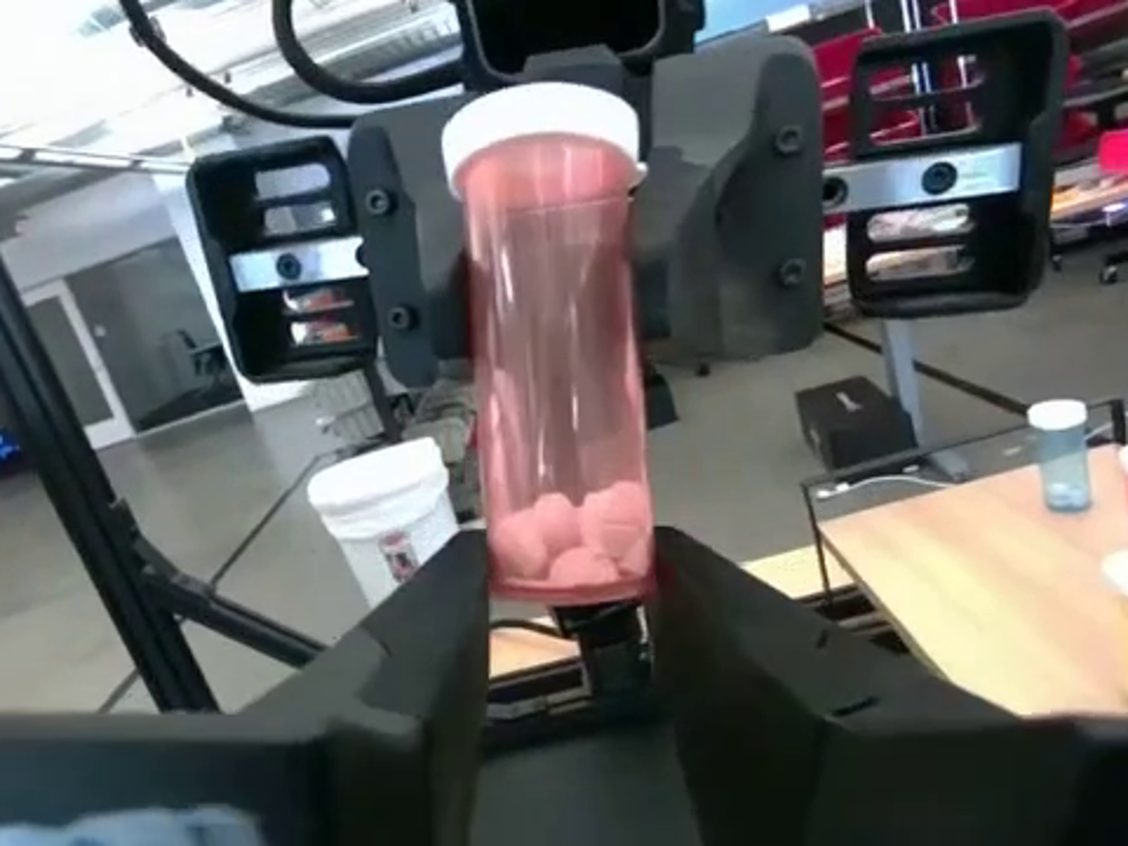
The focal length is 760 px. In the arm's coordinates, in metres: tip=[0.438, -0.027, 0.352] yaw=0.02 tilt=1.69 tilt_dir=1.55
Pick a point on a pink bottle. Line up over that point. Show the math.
Pink bottle: pixel (541, 139)
Going straight down, the gripper lands at: (563, 555)
Offset right in the picture: about 0.015 m, after correcting for the viewing angle (in raw pixels, the point is left of the landing spot)
Offset up in the picture: about 0.007 m
Picture right, in the arm's axes = (cos(yaw), sin(yaw)) = (cos(0.02), sin(0.02)) = (1.000, 0.020)
Picture up, in the arm's axes = (-sin(yaw), cos(yaw)) = (-0.020, 1.000)
Move = offset right * picture right + offset up * picture up = 0.015 * (1.000, 0.020) + 0.007 * (-0.020, 1.000) = (0.015, 0.007) m
New position = tip + move = (0.438, -0.027) + (0.015, 0.007) = (0.453, -0.020) m
Length of the move = sqrt(0.015^2 + 0.007^2) = 0.017 m
Lined up before moving (within 0.02 m)? 0.017 < 0.02, so yes
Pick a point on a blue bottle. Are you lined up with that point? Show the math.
Blue bottle: pixel (1058, 414)
Going straight down, the gripper lands at: (563, 555)
Offset right in the picture: about 0.279 m
Offset up in the picture: about 0.312 m
Picture right, in the arm's axes = (cos(yaw), sin(yaw)) = (cos(0.02), sin(0.02)) = (1.000, 0.020)
Picture up, in the arm's axes = (-sin(yaw), cos(yaw)) = (-0.020, 1.000)
Move = offset right * picture right + offset up * picture up = 0.279 * (1.000, 0.020) + 0.312 * (-0.020, 1.000) = (0.273, 0.318) m
New position = tip + move = (0.438, -0.027) + (0.273, 0.318) = (0.711, 0.291) m
Length of the move = sqrt(0.273^2 + 0.318^2) = 0.419 m
Lined up (within 0.02 m)? 0.419 >= 0.02, so no
